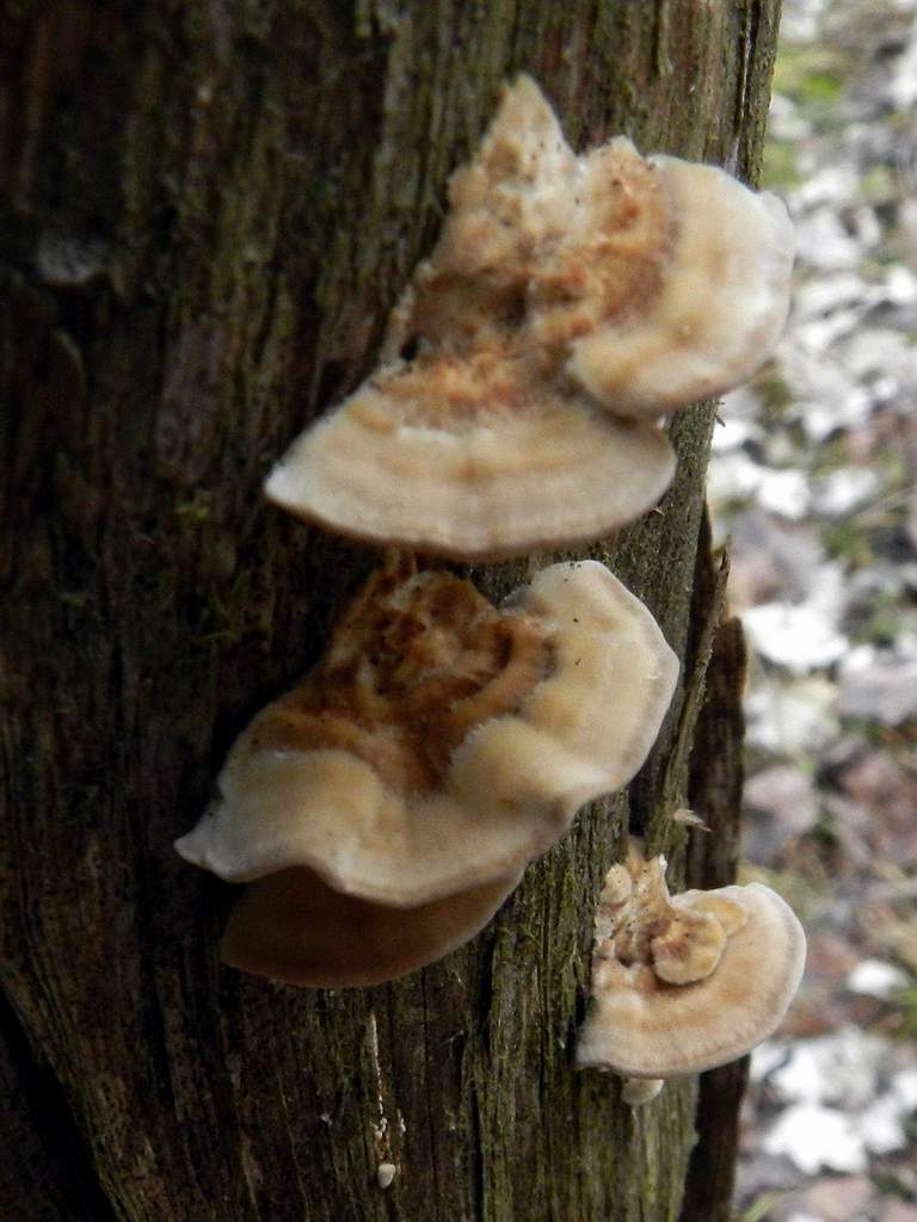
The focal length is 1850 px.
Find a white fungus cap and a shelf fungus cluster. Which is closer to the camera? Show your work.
White fungus cap: at (548, 347), depth ≈ 19.3 cm
Shelf fungus cluster: at (551, 662), depth ≈ 21.4 cm
Comparison: 19.3 < 21.4
Closer to the camera: white fungus cap
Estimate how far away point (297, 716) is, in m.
0.20
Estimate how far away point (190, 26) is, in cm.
17.4
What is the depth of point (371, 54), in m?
0.18
